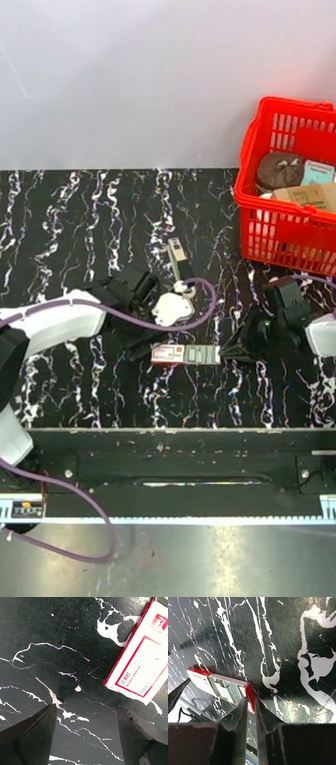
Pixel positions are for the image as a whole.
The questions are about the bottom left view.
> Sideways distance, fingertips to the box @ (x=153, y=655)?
Right 48 millimeters.
